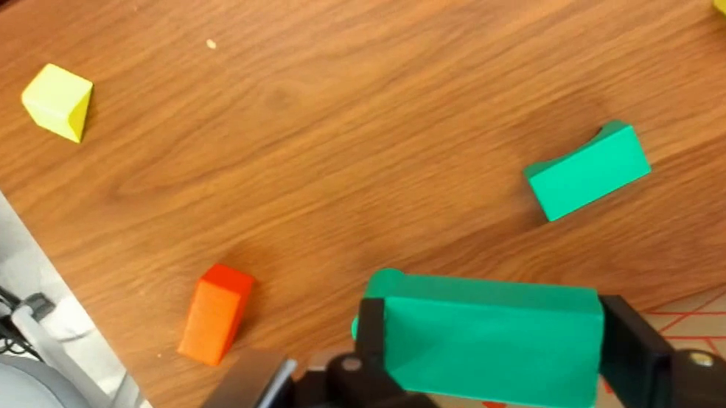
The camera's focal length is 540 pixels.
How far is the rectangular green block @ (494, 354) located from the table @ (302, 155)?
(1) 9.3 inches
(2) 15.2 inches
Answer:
1
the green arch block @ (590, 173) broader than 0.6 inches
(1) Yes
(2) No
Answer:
1
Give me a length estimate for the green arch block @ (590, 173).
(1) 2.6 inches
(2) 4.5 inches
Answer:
1
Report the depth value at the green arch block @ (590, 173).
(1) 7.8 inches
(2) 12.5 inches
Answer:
2
